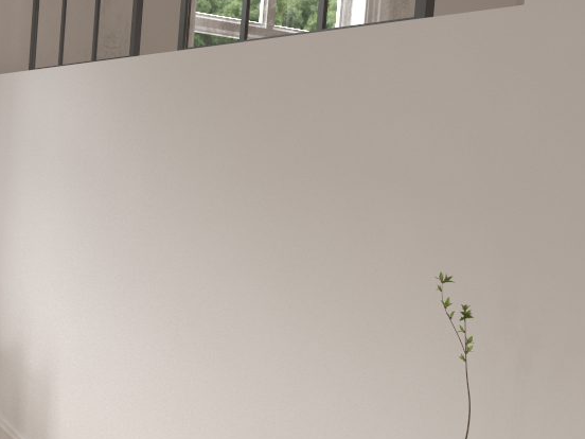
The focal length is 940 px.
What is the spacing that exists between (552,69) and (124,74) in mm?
1649

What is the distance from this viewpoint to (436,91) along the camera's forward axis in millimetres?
1689

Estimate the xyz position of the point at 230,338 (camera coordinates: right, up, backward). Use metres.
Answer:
(-0.15, -0.29, -2.25)

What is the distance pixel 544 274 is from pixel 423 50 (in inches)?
19.1

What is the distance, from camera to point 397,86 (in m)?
1.78

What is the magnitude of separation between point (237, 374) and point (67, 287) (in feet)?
3.79

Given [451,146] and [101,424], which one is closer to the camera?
[451,146]

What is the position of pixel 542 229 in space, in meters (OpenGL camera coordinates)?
(0.38, -0.02, -1.48)

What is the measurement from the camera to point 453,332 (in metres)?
1.63

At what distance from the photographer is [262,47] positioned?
218cm

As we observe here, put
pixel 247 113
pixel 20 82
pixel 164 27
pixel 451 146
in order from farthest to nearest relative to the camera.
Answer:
pixel 164 27, pixel 20 82, pixel 247 113, pixel 451 146

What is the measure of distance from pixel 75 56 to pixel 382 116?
6.63ft

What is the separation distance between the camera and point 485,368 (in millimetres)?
1566

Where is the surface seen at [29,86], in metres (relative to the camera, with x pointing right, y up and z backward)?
(-1.02, 0.52, -3.59)

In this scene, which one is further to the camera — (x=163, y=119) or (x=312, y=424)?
(x=163, y=119)

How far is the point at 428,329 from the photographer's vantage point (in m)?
1.68

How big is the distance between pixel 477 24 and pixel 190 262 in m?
1.10

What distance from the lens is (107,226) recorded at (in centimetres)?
290

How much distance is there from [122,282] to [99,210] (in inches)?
11.6

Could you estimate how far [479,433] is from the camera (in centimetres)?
157

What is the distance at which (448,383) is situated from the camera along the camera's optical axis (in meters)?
1.64

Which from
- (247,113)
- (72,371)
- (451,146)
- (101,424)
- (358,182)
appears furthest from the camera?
(72,371)

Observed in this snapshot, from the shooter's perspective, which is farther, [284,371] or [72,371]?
[72,371]
